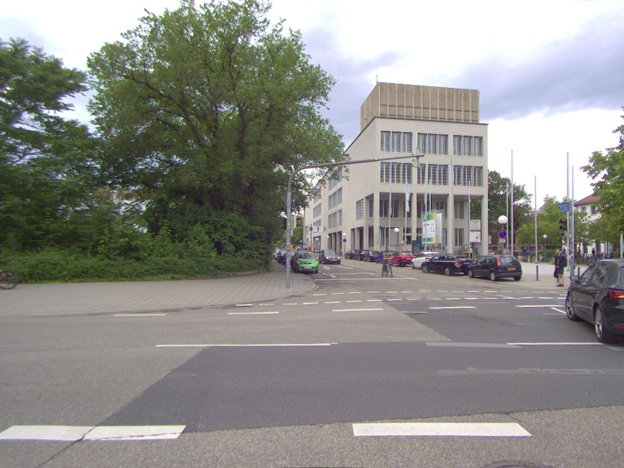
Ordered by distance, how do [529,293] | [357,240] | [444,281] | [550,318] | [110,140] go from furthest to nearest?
[357,240] > [110,140] > [444,281] > [529,293] > [550,318]

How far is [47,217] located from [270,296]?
12.0 metres

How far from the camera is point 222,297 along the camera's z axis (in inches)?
503

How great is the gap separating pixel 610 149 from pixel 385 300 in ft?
66.7

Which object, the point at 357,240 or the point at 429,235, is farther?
the point at 357,240

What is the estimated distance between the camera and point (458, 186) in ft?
179

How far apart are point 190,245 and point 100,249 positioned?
4.13m

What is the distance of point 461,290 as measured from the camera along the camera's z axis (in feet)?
47.3

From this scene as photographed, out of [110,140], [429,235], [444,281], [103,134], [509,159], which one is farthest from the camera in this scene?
[429,235]

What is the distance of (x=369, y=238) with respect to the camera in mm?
63909

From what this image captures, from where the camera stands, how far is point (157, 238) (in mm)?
19616

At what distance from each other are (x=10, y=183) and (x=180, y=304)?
47.4 ft

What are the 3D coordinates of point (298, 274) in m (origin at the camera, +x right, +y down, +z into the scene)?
(-0.77, 2.37, 23.49)

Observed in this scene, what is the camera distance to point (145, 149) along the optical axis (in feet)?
76.4

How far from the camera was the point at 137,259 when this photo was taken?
18.3 metres

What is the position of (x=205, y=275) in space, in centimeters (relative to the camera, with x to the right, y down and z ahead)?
(-546, 207, 1988)

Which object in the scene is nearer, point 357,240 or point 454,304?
point 454,304

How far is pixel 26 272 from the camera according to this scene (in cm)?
1601

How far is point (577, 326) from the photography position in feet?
25.8

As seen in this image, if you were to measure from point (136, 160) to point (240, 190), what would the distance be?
7955 millimetres

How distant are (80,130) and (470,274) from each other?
2374cm

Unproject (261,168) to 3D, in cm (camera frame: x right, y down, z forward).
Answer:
(-291, -366, 2248)

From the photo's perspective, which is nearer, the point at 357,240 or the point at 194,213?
the point at 194,213
